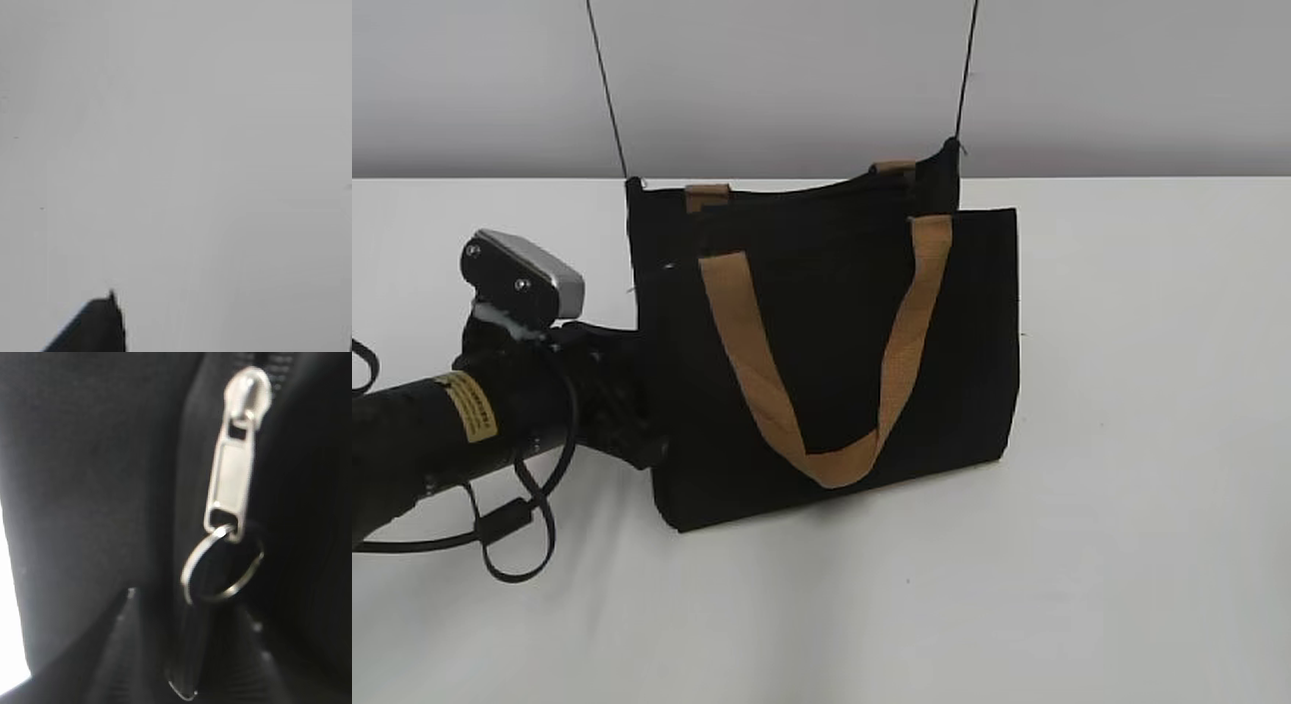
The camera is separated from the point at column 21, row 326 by 0.35 m.
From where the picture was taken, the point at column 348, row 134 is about 0.39 m away.
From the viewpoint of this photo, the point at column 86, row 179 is 0.40 m away.
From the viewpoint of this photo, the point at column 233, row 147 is 0.40 m away.
